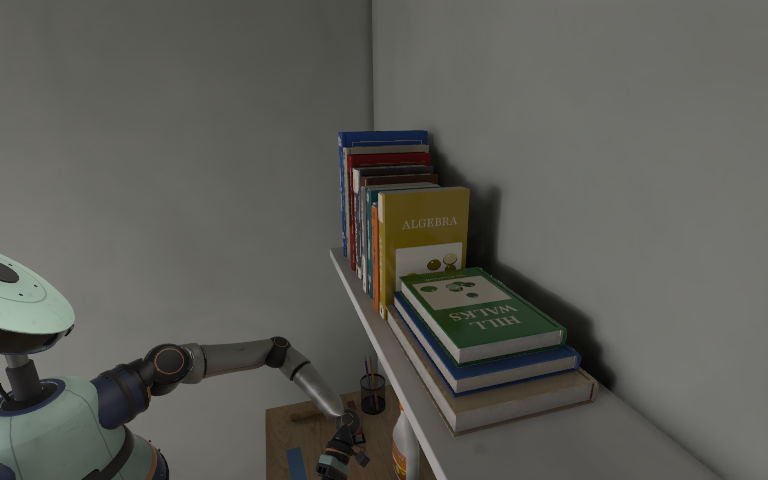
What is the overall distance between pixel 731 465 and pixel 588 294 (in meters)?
0.202

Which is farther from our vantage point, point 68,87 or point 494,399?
point 68,87

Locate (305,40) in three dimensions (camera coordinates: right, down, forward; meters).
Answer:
(-0.247, -0.628, 1.244)

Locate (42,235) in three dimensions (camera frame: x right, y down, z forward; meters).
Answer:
(-1.034, -0.014, 1.197)

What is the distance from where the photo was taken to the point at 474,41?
69.5 cm

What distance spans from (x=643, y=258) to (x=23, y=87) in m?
1.492

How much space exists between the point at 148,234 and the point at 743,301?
142.6cm

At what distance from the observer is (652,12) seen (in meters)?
0.381

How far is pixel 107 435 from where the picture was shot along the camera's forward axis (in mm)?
780

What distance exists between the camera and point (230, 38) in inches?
46.69

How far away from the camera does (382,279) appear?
61.9 centimetres

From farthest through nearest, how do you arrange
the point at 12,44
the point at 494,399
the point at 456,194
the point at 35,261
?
1. the point at 35,261
2. the point at 12,44
3. the point at 456,194
4. the point at 494,399

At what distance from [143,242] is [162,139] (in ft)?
1.113

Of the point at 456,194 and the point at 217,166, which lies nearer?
the point at 456,194

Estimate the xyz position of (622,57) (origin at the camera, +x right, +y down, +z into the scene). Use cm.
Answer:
(25.1, -19.2, 41.7)

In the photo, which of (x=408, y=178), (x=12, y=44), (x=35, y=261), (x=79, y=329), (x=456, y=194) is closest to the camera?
(x=456, y=194)

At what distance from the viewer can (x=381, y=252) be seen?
608 millimetres

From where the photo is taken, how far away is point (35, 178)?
1.151 metres

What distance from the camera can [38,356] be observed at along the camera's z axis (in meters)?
1.293

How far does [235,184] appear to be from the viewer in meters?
1.310

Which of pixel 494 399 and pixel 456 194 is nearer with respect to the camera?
pixel 494 399

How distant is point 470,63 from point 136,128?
1014 mm

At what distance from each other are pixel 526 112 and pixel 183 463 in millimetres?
1757
